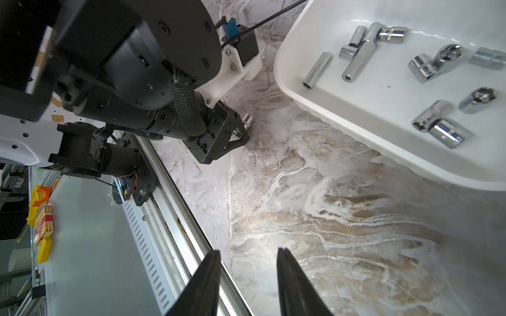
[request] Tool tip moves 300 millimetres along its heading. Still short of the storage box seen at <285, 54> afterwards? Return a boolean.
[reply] False
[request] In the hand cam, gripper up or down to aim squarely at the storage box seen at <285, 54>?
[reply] Up, in its own frame.
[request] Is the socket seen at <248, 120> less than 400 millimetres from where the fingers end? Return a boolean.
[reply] True
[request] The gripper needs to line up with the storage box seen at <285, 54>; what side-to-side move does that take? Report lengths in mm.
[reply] Roughly 44 millimetres to the right.
